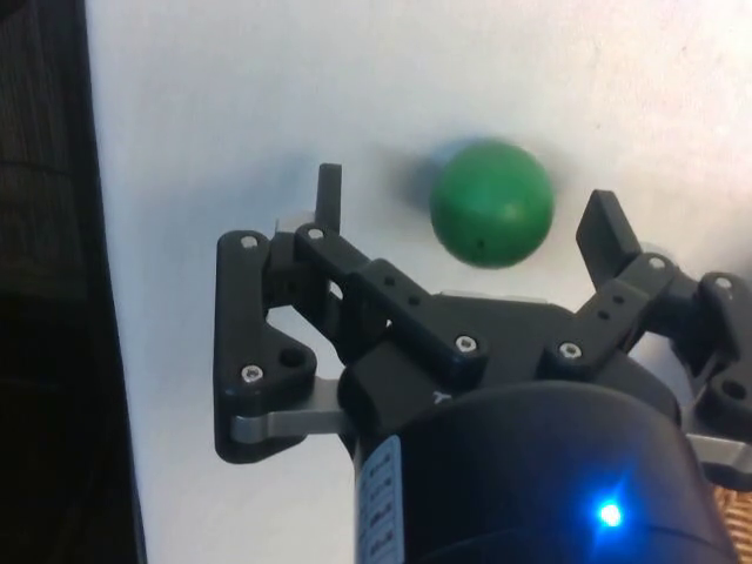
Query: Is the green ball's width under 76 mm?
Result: Yes
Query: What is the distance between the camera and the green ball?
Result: 232 mm
